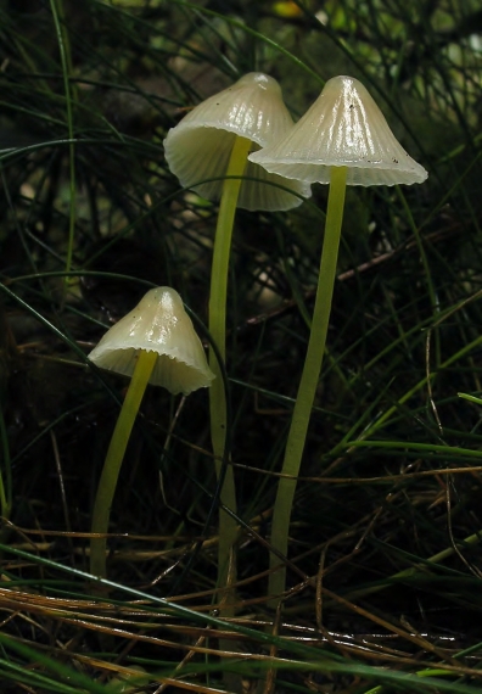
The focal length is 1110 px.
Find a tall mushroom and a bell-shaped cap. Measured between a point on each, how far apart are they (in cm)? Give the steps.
Tall mushroom: pixel (337, 163), depth ≈ 13.9 cm
Bell-shaped cap: pixel (342, 141), depth ≈ 14.1 cm
Gap across the image ≈ 0.3 cm
Depth gap = 14.1 − 13.9 = 0.2 cm
Straight-line distance = √(gap across the image² + depth gap²) = √(0.3² + 0.2²) = 0.4 cm
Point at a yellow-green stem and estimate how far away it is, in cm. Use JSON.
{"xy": [220, 341], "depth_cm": 15.7}
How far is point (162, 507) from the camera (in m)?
0.175
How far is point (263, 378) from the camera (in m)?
0.195
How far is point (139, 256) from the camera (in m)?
0.188
